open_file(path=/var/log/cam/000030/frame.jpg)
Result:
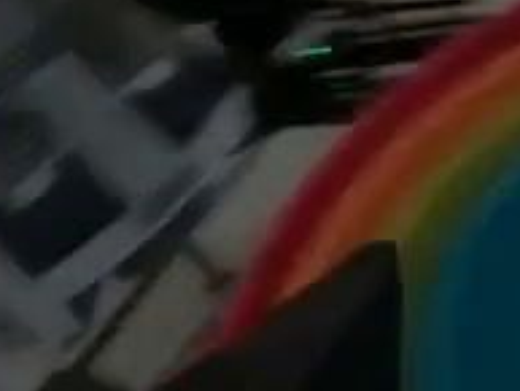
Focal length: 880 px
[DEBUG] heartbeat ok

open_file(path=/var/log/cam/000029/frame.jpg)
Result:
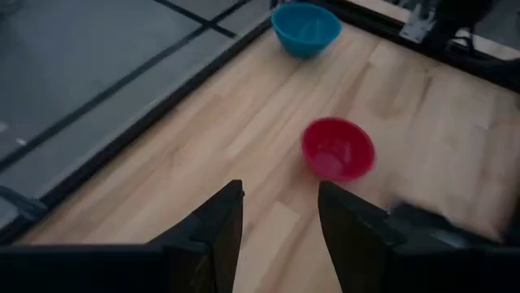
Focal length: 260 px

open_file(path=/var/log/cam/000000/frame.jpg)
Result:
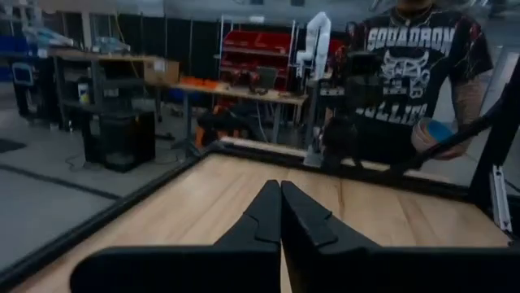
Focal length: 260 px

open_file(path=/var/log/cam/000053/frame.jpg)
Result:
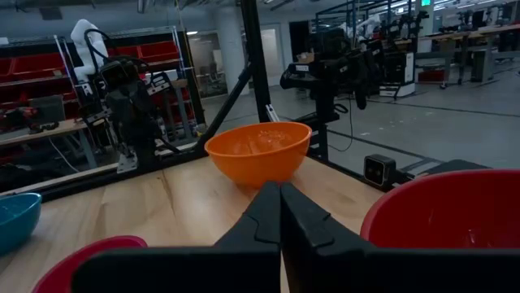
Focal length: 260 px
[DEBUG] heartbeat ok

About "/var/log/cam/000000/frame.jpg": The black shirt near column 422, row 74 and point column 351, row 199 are 47.7 cm apart.
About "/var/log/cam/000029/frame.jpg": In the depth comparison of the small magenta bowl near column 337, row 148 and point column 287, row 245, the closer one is point column 287, row 245.
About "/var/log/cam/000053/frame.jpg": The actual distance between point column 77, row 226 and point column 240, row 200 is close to 32.3 cm.
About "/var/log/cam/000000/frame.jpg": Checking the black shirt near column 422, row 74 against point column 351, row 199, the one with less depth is point column 351, row 199.
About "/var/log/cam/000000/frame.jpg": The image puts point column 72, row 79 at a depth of 339.9 cm.
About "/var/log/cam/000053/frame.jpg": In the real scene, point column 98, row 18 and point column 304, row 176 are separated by 511.6 cm, point to point.
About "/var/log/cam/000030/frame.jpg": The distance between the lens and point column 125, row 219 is 135.9 cm.
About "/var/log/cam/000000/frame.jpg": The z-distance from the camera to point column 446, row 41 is 76.9 cm.
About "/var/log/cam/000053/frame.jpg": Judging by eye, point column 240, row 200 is 51.1 cm from the camera.
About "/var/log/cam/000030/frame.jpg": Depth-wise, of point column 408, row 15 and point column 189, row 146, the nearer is point column 408, row 15.
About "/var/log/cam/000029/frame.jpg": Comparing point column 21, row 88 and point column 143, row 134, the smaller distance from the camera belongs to point column 143, row 134.
